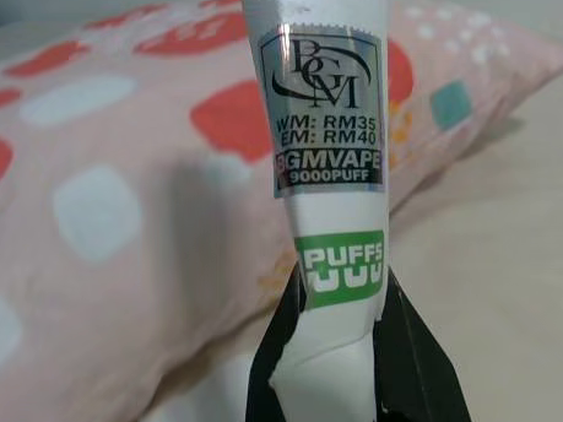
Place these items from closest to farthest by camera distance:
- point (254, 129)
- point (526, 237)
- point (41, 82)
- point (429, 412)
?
point (429, 412), point (254, 129), point (41, 82), point (526, 237)

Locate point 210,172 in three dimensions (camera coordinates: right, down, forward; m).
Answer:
(-0.035, -0.019, 0.249)

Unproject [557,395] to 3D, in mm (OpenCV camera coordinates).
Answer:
(152, 102, 273)

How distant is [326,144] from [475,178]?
0.385m

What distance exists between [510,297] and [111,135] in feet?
0.871

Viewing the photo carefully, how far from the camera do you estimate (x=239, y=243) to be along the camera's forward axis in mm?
249

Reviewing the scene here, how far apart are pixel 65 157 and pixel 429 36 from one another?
0.252 meters

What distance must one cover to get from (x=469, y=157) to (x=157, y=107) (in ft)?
0.965

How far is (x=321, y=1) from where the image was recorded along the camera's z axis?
7.4 centimetres

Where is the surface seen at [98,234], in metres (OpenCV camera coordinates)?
(-0.081, 0.011, 0.222)

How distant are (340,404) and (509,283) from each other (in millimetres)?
306

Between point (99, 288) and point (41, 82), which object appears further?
point (41, 82)

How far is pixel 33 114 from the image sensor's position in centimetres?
26.8

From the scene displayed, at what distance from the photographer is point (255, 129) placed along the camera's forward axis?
10.60 inches

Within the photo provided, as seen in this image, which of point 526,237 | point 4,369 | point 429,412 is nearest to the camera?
point 429,412

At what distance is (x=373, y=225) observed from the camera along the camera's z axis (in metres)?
0.070

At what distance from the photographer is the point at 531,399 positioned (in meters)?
0.272

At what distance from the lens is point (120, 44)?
35.2cm

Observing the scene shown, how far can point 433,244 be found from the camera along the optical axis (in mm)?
357

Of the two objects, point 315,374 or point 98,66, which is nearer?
point 315,374

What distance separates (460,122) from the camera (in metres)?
0.339

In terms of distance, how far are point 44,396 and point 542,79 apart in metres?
0.396
